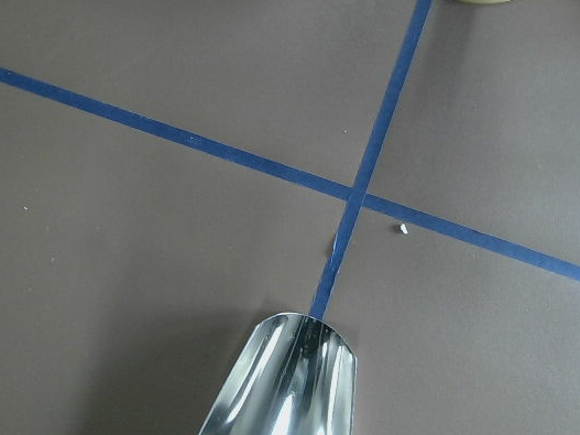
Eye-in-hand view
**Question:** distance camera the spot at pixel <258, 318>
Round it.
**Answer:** Roughly 35 centimetres

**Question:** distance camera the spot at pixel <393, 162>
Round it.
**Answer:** Roughly 36 centimetres

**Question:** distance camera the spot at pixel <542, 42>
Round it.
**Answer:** Roughly 37 centimetres

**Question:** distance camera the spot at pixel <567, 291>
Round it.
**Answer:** Roughly 35 centimetres

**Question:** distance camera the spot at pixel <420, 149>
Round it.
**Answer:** Roughly 36 centimetres

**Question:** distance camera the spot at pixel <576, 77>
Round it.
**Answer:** Roughly 36 centimetres

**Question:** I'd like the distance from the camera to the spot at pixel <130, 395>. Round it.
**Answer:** Roughly 35 centimetres

